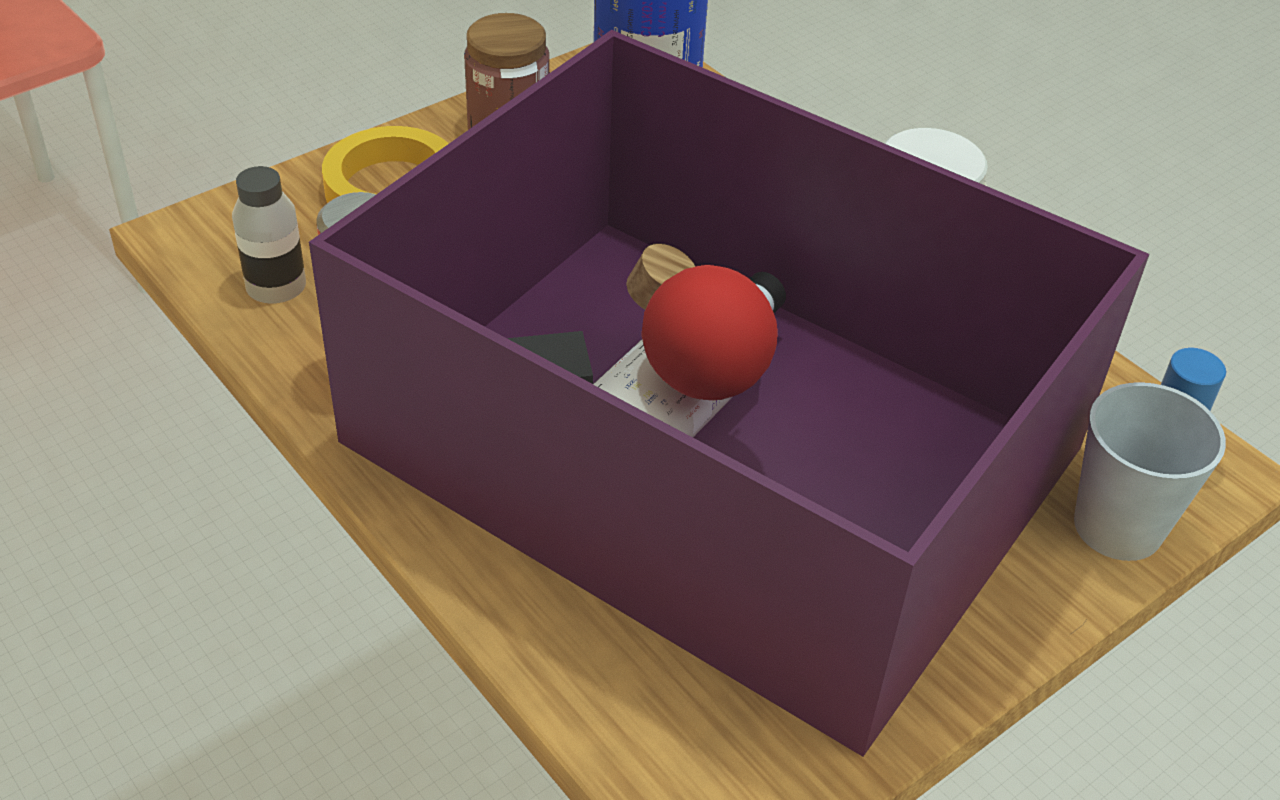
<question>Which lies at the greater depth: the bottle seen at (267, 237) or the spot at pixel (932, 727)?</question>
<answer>the bottle seen at (267, 237)</answer>
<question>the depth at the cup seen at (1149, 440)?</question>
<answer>964 millimetres</answer>
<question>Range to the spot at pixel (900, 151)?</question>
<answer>974 millimetres</answer>
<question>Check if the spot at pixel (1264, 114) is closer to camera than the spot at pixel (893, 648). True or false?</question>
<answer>false</answer>
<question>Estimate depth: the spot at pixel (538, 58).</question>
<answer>1190 millimetres</answer>
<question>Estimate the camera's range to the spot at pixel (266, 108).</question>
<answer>2887 millimetres</answer>
